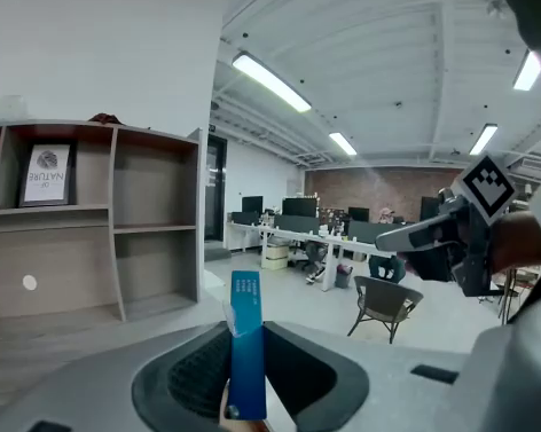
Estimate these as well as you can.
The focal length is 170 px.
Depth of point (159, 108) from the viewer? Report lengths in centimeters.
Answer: Approximately 49.9 cm
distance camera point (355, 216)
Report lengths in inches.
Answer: Approximately 177.5 in
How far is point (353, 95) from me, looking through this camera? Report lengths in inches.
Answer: Approximately 91.6 in
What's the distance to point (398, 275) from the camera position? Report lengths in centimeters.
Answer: Approximately 207.0 cm
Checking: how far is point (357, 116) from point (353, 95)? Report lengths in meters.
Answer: Approximately 0.642 m
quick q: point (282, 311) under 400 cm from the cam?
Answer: Yep
